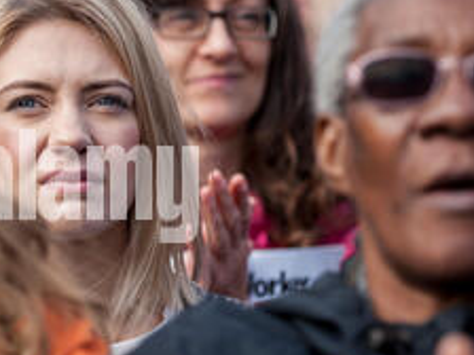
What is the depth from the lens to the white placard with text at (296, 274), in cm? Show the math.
Edge pixels: (247, 266), (343, 259)
Actual size parallel to the image plane ≈ 20.3 cm
Size in pixels = √((343 - 247)² + (266 - 259)²) = 96 px
Focal length ≈ 3060 px
Depth = focal length × actual size / size in pixels = 3060 × 20.3 / 96 = 647.1 cm
